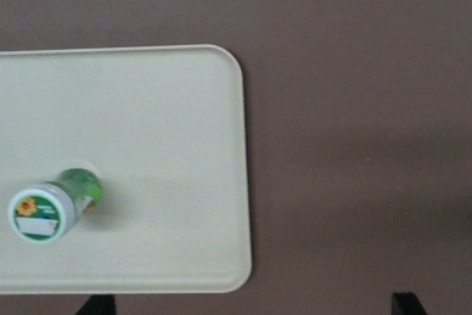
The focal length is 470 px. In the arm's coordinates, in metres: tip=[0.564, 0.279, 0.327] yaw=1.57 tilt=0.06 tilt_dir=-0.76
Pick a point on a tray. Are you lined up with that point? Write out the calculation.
Tray: at (184, 123)
Going straight down, the gripper lands at: (290, 132)
Gap right in the image ≈ -0.109 m
Gap up in the image ≈ 0.012 m
Image right, in the arm's axes = (cos(yaw), sin(yaw)) = (cos(1.57), sin(1.57)) = (0.001, 1.000)
Image up, in the arm's axes = (-sin(yaw), cos(yaw)) = (-1.000, 0.001)
Move = gap right × image right + gap up × image up = -0.109 × (0.001, 1.000) + 0.012 × (-1.000, 0.001) = (-0.012, -0.109) m
Target = tip + move = (0.564, 0.279) + (-0.012, -0.109) = (0.552, 0.170) m
Length of the move = √((-0.012)² + (-0.109)²) = 0.110 m
Lined up (within 0.02 m)? 0.110 ≥ 0.02, so no
